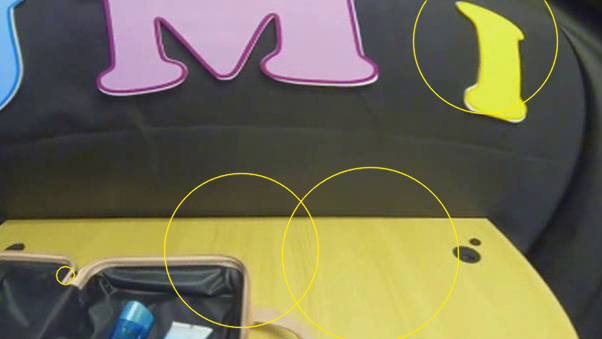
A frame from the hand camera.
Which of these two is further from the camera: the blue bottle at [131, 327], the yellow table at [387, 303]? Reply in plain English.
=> Probably the yellow table.
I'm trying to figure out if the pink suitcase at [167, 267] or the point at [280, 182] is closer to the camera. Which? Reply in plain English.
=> I'd say the pink suitcase at [167, 267].
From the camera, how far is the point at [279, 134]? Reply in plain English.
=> 17.4 inches.
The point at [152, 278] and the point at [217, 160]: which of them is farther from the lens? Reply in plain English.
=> It's the point at [217, 160].
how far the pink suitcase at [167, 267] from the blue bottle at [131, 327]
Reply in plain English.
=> Just about 3.8 inches.
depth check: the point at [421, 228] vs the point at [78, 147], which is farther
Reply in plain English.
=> I think the point at [421, 228].
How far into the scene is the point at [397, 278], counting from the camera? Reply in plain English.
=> Close to 16.4 inches.
